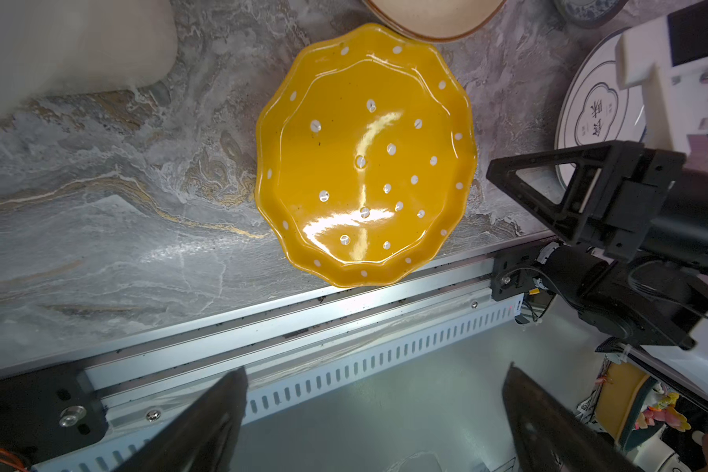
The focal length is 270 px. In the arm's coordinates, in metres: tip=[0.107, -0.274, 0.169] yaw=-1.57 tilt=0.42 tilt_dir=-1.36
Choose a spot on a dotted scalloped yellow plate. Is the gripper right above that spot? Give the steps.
Dotted scalloped yellow plate: at (368, 151)
Where the gripper would land: (299, 231)
Gap right in the image ~ 0.063 m
Gap up in the image ~ 0.058 m
Image right, in the arm's axes = (cos(yaw), sin(yaw)) = (cos(-1.57), sin(-1.57)) = (0.001, -1.000)
Image up, in the arm's axes = (-sin(yaw), cos(yaw)) = (1.000, 0.001)
Move = gap right * image right + gap up * image up = 0.063 * (0.001, -1.000) + 0.058 * (1.000, 0.001) = (0.058, -0.063) m
Target = tip + move = (0.107, -0.274) + (0.058, -0.063) = (0.165, -0.337) m
Length of the move = sqrt(0.058**2 + (-0.063)**2) = 0.086 m
Lined up (within 0.02 m)? 0.086 >= 0.02, so no
